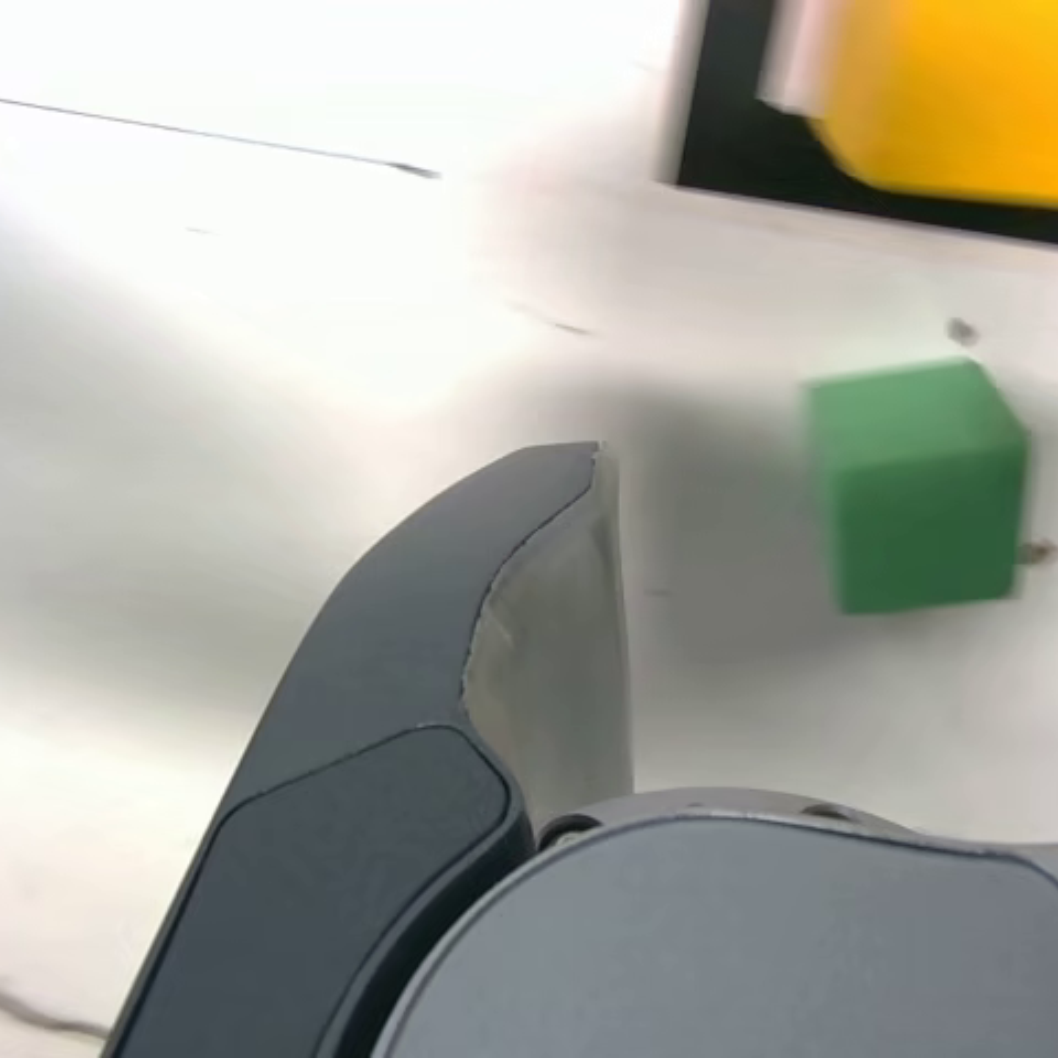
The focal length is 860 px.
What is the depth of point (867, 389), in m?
0.20
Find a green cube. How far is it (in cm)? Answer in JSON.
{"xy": [918, 488], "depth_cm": 17.7}
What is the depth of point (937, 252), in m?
0.18
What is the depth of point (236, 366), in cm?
20.9
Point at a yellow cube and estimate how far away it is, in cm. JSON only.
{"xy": [1028, 91], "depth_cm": 9.3}
